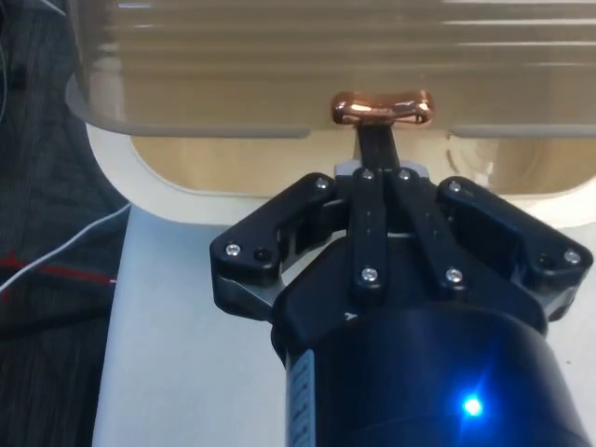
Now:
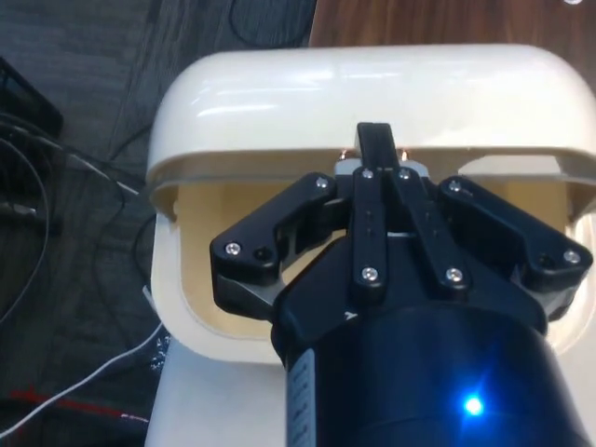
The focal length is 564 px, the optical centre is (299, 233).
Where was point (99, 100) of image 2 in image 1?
out of view
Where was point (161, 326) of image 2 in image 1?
hidden
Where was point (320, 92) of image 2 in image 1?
out of view
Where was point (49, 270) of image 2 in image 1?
[17, 128]
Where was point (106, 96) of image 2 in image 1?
out of view
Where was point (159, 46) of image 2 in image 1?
out of view
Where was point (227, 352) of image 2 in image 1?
[188, 218]
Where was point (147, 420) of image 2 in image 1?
hidden
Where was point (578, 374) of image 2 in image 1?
out of view
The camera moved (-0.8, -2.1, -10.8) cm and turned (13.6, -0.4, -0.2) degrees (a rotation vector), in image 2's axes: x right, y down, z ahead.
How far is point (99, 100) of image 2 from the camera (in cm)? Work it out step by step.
Match in image 1: out of view, so can't triangulate
Estimated depth ≈ 155.6 cm
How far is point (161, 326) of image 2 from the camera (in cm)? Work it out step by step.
Match in image 1: hidden, so can't triangulate
Estimated depth ≈ 137.2 cm
